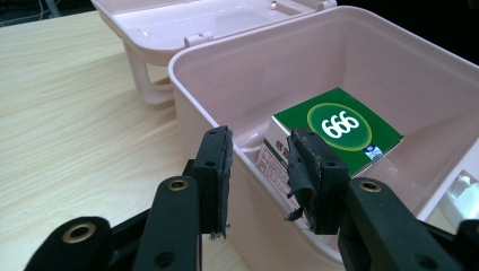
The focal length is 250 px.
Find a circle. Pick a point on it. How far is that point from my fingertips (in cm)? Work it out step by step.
Where the fingertips would meet: at (260, 151), depth ~ 11.4 cm
Circle: at (338, 123), depth ~ 20.5 cm
Forward = object depth - fingertip depth = 20.5 - 11.4 = 9.1 cm
Right of the fingertips ~ 7.3 cm
Down from the fingertips ~ -1.8 cm
Straight-line distance = sqrt(forward**2 + right**2 + down**2) = sqrt(9.1**2 + 7.3**2 + (-1.8)**2) = 11.8 cm
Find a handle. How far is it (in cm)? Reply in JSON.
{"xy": [155, 93], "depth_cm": 26.7}
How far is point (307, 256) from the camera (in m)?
0.110
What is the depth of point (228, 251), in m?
0.208
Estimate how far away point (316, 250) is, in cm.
8.4
